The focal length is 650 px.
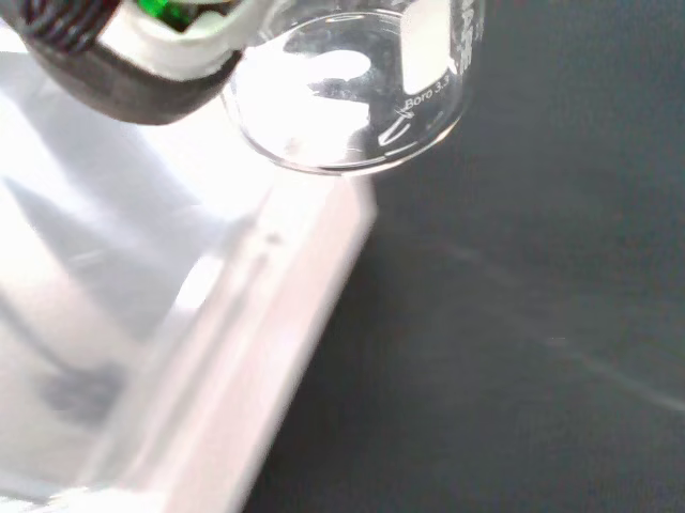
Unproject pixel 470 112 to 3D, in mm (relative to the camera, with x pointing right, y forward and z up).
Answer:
(58, 304, 67)

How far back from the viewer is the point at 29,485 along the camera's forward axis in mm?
222

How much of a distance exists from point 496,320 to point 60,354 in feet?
0.54

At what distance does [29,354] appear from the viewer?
0.837 feet

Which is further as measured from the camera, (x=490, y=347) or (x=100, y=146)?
(x=100, y=146)

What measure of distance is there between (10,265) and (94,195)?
0.156ft

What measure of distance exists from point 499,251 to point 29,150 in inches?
9.28

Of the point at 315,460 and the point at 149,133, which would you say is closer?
the point at 315,460

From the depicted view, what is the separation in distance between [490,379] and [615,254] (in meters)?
0.07

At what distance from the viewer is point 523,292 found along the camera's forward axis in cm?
24.2

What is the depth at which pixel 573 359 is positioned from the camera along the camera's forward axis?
0.22m

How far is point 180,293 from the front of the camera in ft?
0.86

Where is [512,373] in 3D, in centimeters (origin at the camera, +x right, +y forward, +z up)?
(5.7, 22.3, -4.0)

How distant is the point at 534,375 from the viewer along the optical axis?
0.22 metres

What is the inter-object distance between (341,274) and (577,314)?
0.09 meters

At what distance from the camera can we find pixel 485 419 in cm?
21.5

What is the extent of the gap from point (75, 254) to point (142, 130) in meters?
0.08

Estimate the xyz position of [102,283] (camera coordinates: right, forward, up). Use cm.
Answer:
(-10.0, 27.1, -1.1)

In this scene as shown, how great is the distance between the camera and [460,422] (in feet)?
0.70

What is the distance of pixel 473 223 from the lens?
0.26m

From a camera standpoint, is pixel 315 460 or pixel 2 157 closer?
pixel 315 460
